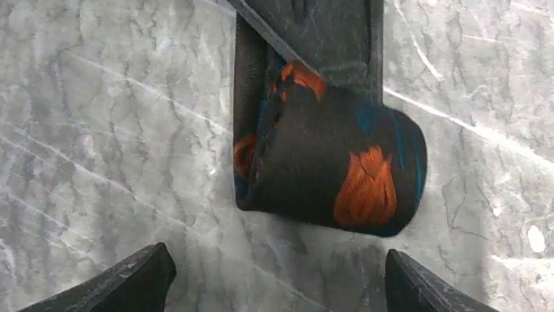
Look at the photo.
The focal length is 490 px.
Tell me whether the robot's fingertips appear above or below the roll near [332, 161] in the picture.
below
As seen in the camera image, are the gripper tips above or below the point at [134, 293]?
above
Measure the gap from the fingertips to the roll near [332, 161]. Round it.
4 centimeters
